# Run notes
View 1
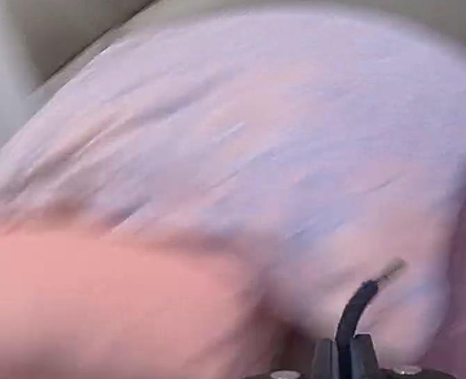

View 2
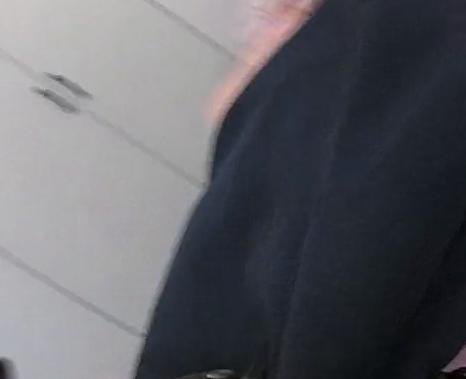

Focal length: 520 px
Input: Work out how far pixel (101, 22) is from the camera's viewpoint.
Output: 1.61 metres
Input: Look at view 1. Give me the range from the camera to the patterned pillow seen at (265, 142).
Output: 0.36 metres
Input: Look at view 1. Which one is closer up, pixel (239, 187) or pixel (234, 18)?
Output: pixel (239, 187)
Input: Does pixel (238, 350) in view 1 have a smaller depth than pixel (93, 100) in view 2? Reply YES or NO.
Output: YES
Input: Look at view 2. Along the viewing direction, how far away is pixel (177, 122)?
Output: 1.64 metres
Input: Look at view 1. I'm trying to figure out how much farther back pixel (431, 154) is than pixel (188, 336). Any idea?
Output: 0.07 metres
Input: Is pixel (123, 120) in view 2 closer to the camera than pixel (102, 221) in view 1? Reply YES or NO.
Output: NO
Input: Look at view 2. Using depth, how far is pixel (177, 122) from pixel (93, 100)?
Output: 0.28 metres
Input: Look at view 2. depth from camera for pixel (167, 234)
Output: 1.54 metres
